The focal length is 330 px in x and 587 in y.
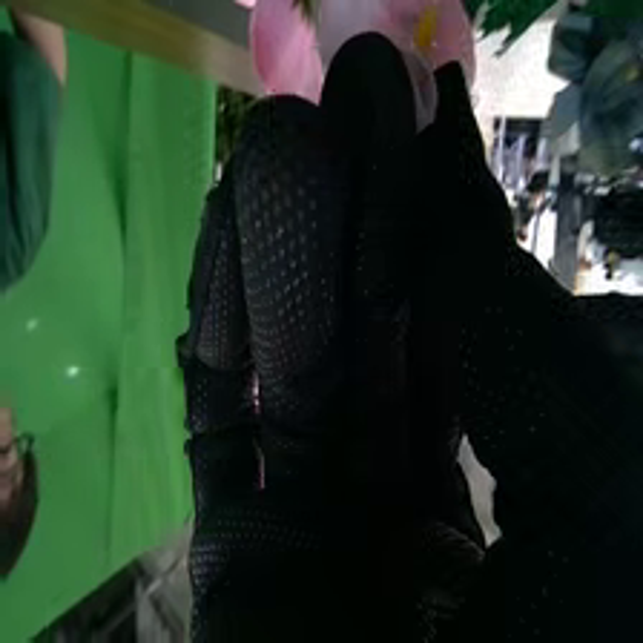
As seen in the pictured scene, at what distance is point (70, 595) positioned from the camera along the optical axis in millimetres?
1138

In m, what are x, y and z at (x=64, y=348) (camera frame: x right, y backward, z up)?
(-0.810, -1.001, -0.051)

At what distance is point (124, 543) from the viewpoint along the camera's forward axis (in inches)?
49.65

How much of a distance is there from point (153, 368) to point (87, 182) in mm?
443

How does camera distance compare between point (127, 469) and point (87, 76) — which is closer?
point (87, 76)

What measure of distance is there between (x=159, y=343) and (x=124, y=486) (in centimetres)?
33.0

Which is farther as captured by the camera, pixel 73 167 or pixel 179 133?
pixel 179 133

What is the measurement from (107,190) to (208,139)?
1.373ft

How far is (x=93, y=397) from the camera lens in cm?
108.7

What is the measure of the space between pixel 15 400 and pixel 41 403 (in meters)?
0.059

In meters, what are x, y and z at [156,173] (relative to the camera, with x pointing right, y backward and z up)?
(-0.607, -1.164, 0.296)

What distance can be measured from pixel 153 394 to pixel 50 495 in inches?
13.78

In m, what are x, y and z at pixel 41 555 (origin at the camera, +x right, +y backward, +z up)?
(-0.924, -1.050, -0.433)

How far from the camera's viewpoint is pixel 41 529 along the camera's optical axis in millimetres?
1040

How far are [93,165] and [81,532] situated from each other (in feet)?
2.372

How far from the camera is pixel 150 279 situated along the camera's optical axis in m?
1.197

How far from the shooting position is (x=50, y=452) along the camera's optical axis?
102.6 centimetres

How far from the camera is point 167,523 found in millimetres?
1400

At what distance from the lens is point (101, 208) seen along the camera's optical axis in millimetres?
1029

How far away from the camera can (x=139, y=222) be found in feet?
3.725
